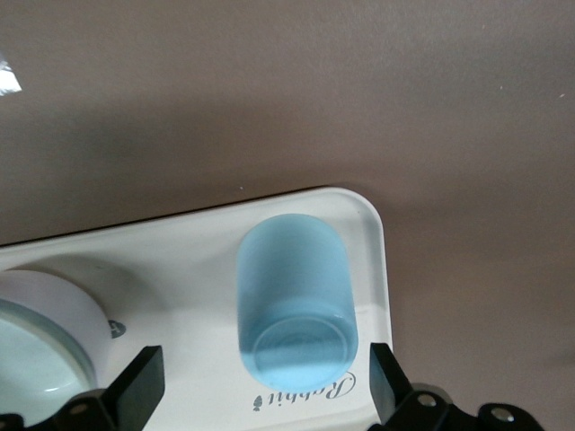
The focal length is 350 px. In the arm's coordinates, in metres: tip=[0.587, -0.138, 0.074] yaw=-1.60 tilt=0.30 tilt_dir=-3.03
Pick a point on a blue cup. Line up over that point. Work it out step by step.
Blue cup: pixel (296, 292)
Spot straight below the gripper: (268, 350)
Error right in the image ≈ 0.014 m
Error up in the image ≈ 0.027 m
Image right, in the arm's axes = (cos(yaw), sin(yaw)) = (cos(-1.60), sin(-1.60)) = (-0.029, -1.000)
Image up, in the arm's axes = (-sin(yaw), cos(yaw)) = (1.000, -0.029)
Move = error right × image right + error up × image up = 0.014 × (-0.029, -1.000) + 0.027 × (1.000, -0.029) = (0.027, -0.015) m
Goal = tip + move = (0.587, -0.138) + (0.027, -0.015) = (0.614, -0.153) m
Distance to move = √(0.027² + (-0.015)²) = 0.031 m
Lined up to begin with (within 0.02 m)? 0.031 ≥ 0.02, so no
